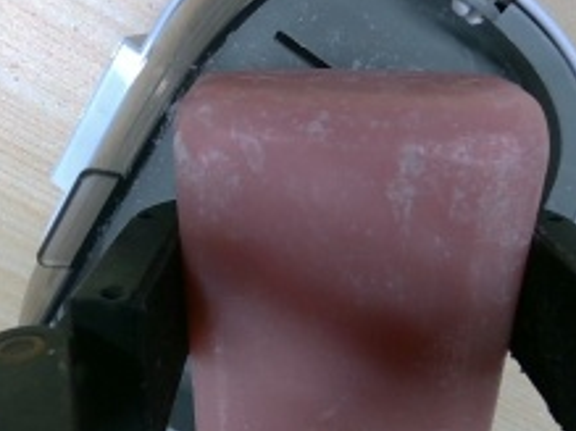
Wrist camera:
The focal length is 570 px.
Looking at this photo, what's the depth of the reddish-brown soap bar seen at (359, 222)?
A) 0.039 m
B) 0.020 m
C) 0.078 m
C
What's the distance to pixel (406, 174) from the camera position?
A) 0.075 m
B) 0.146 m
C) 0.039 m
A
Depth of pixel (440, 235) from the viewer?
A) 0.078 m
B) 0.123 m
A
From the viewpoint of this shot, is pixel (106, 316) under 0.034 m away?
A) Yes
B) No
B
